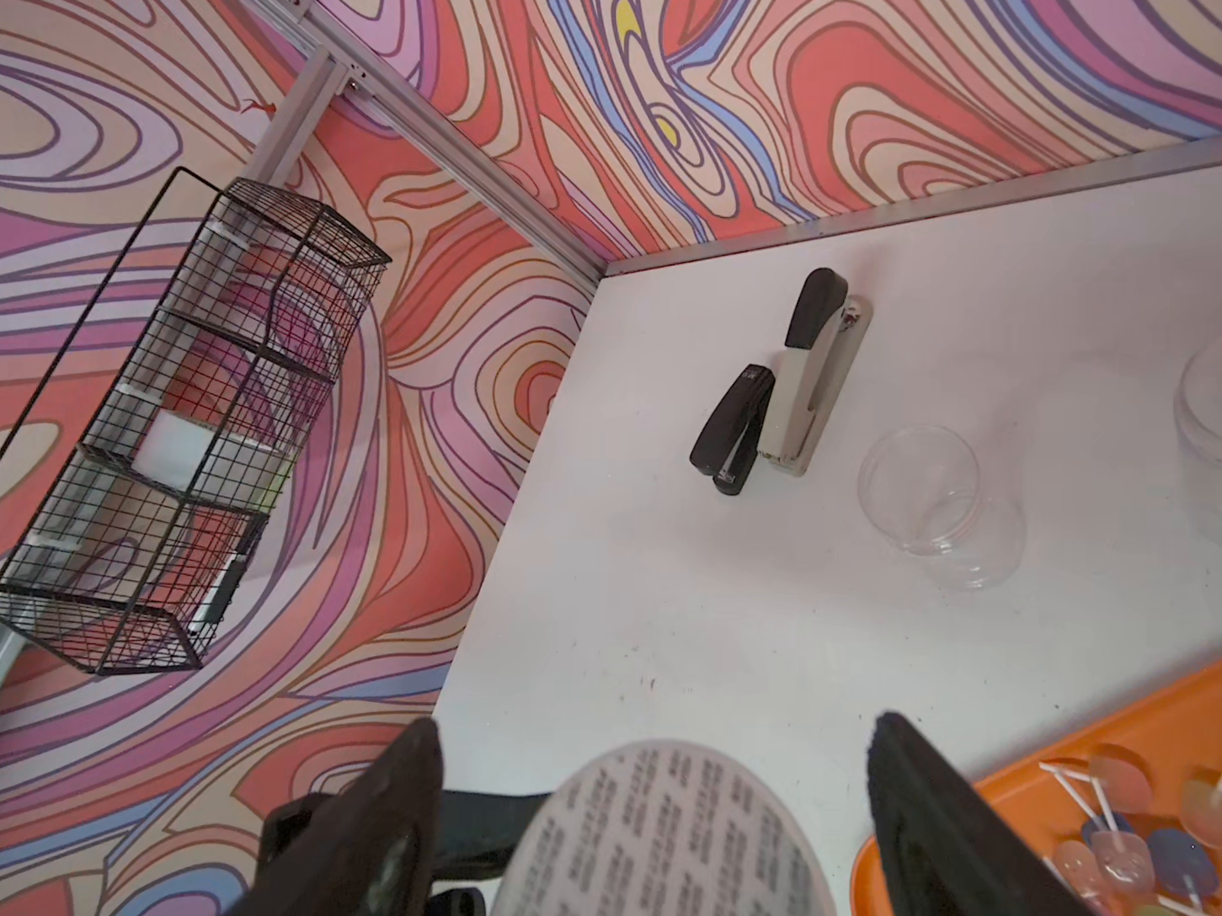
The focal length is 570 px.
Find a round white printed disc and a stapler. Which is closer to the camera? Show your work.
Round white printed disc: at (659, 838), depth ≈ 8.6 cm
Stapler: at (788, 382), depth ≈ 45.0 cm
Comparison: 8.6 < 45.0
Closer: round white printed disc
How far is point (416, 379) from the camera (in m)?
0.691
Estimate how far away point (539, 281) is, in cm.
79.1
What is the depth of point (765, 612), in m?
0.433
